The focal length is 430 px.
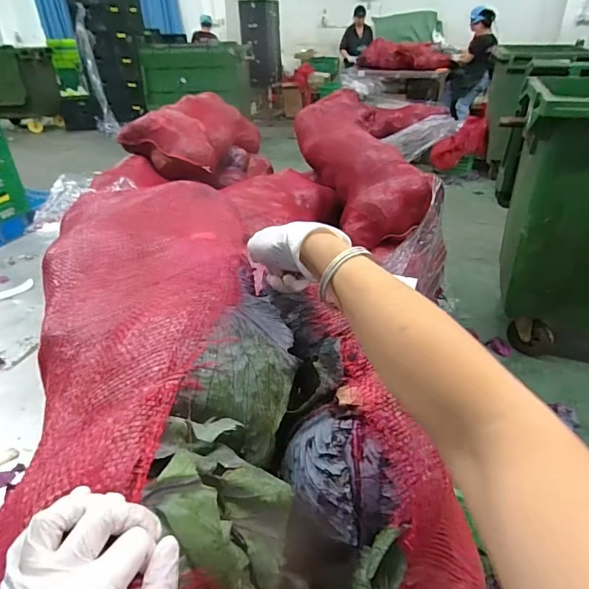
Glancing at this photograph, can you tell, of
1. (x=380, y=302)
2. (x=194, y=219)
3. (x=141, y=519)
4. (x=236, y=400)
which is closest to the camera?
(x=141, y=519)

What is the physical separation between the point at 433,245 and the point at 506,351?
694 mm

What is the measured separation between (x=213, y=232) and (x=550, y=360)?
5.753 feet

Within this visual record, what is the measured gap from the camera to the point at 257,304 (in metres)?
0.45

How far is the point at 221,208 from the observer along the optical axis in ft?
2.19

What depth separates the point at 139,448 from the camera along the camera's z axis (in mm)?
292

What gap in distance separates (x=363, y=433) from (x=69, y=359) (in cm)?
28.4

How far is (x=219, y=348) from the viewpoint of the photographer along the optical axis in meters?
0.37

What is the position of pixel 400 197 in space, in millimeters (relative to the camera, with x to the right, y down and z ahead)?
(368, -335, 1471)

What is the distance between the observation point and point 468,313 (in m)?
2.14

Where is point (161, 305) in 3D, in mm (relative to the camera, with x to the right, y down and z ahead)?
(-125, 10, 400)

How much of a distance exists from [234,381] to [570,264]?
1.61 meters

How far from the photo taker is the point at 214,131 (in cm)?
201.2

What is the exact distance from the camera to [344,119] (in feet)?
5.73

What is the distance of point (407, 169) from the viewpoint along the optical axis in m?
1.48

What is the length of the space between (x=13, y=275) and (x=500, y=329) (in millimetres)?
1879

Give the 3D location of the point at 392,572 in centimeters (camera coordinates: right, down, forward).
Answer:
(7.5, 21.2, 32.4)

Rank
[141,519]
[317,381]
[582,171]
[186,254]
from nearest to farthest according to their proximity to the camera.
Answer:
[141,519]
[317,381]
[186,254]
[582,171]

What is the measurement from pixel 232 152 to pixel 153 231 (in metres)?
1.53

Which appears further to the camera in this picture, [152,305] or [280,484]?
[152,305]

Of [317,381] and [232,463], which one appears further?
[317,381]

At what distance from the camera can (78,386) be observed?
1.217 ft

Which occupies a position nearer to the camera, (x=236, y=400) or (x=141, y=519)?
(x=141, y=519)
